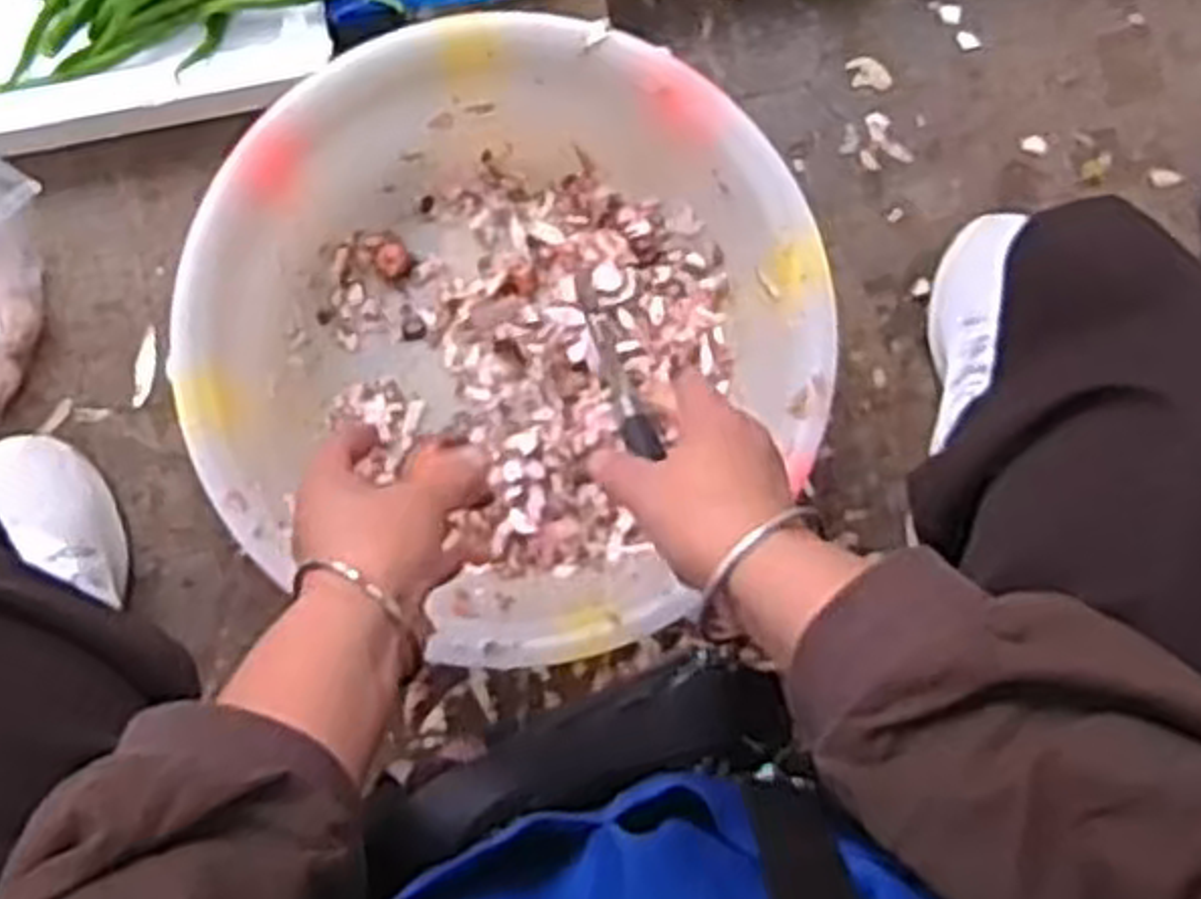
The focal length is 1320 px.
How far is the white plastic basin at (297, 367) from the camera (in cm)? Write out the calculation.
Opposite edges: (169, 338), (841, 338)
Physical span ≈ 42.1 cm
Span in pixels = 841 - 169 = 672 px
Distance = focal length × physical span / span in pixels = 1320 × 42.1 / 672 = 82.7 cm
